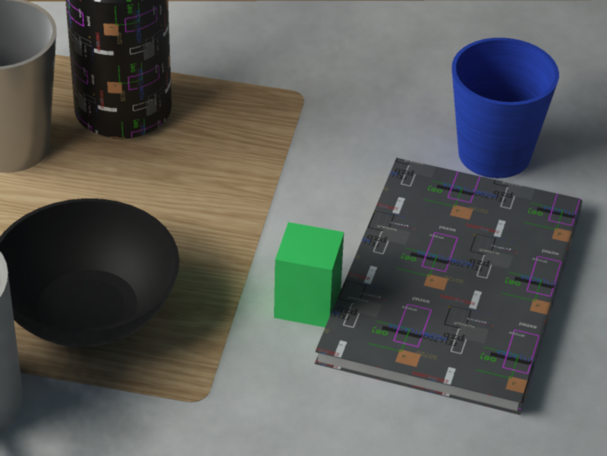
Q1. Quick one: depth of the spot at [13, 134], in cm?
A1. approximately 128 centimeters

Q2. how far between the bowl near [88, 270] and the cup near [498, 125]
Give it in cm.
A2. approximately 31 centimeters

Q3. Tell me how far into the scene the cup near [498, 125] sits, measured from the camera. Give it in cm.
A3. approximately 127 centimeters

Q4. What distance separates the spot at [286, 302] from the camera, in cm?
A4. approximately 120 centimeters

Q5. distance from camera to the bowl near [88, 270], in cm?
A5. approximately 123 centimeters

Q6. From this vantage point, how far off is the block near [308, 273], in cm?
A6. approximately 118 centimeters

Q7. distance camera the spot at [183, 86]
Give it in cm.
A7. approximately 139 centimeters

